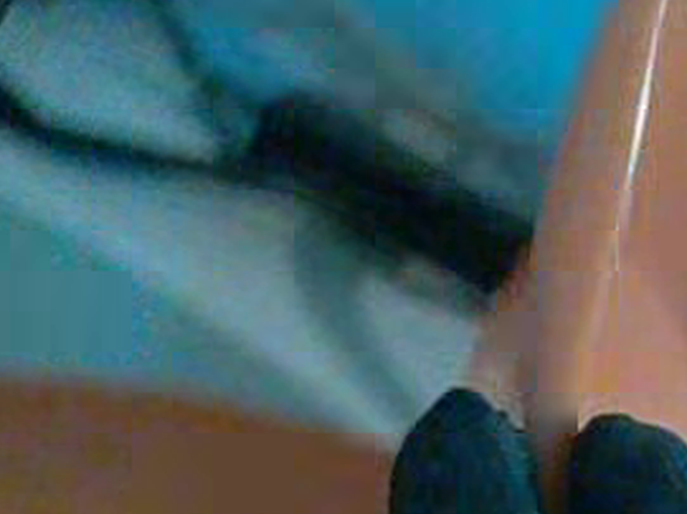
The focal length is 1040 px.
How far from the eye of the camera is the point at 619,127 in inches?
4.13

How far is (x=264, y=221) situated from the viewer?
1.353 feet

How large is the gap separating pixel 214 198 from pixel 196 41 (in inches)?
5.35

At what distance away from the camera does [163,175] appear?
0.40 metres

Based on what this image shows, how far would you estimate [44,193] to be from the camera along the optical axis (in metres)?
0.35

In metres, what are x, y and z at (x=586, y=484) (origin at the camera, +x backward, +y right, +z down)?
(-0.082, 0.020, 0.019)

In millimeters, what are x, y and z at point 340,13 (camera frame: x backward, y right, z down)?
(-503, 0, -113)

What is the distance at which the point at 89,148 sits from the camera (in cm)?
38.5

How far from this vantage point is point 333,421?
12.11 inches

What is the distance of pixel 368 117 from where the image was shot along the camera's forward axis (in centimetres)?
49.7

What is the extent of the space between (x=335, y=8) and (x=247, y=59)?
0.05 m

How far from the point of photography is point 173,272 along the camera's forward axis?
0.34 meters

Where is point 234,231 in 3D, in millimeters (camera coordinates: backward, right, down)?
(-392, -40, -8)

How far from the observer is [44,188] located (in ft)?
1.16
